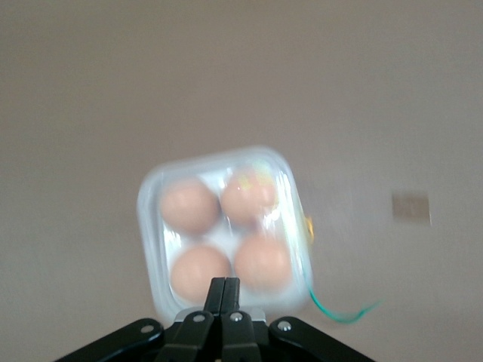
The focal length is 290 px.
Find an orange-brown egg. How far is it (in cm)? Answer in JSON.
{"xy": [262, 264], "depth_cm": 18.4}
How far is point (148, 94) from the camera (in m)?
0.30
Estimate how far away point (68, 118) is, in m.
0.30
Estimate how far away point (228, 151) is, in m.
0.27
